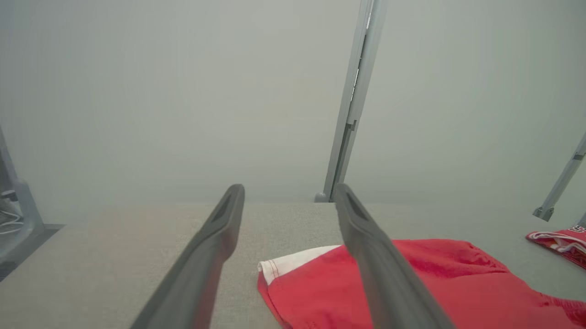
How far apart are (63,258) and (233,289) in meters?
0.228

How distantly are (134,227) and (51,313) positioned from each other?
0.482ft

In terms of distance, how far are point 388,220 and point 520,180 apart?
925 millimetres

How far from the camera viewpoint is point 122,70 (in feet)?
1.844

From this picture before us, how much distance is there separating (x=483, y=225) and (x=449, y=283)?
30.0 cm

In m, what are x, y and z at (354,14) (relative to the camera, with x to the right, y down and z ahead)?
(0.166, -0.390, 0.599)

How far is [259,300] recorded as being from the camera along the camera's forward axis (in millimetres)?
242

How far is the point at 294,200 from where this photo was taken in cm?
79.8

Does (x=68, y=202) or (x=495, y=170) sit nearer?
(x=68, y=202)

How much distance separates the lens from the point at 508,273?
26.3cm

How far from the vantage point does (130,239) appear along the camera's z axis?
31.7cm

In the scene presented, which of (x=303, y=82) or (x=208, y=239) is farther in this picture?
(x=303, y=82)

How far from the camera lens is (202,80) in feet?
1.977

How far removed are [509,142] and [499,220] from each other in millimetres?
539

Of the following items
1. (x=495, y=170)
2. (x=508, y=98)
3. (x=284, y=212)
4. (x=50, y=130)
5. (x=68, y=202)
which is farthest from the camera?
(x=495, y=170)

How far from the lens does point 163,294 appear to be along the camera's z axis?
2.22 inches

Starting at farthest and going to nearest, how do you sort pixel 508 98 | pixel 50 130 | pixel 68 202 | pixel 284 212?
pixel 508 98
pixel 68 202
pixel 50 130
pixel 284 212

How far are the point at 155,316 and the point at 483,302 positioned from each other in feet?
0.996

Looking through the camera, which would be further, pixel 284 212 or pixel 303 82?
pixel 303 82

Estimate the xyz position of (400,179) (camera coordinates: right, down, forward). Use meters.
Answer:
(0.399, 0.076, 0.834)

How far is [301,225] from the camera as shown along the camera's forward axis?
1.266 feet

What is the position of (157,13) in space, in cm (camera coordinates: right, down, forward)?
(-32.5, -35.1, 52.8)

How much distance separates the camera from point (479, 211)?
0.530 metres
